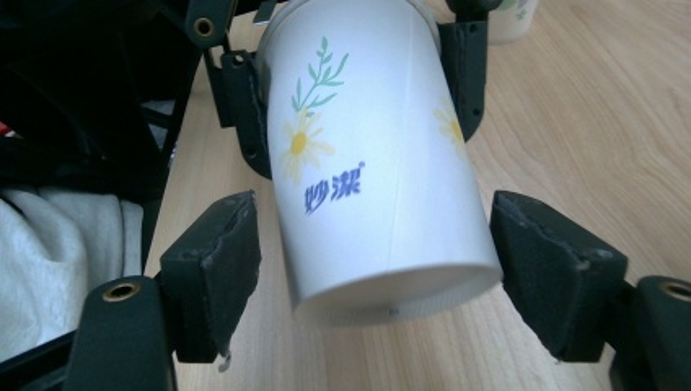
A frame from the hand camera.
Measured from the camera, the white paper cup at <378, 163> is 6.9 centimeters away.
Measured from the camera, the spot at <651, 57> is 24.0 centimeters away.
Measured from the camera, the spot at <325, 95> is 7.6 centimeters away.
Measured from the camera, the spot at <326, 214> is 8.2 centimeters away.
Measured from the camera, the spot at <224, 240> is 7.2 centimeters away.
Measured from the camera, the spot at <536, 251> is 7.4 centimeters away.
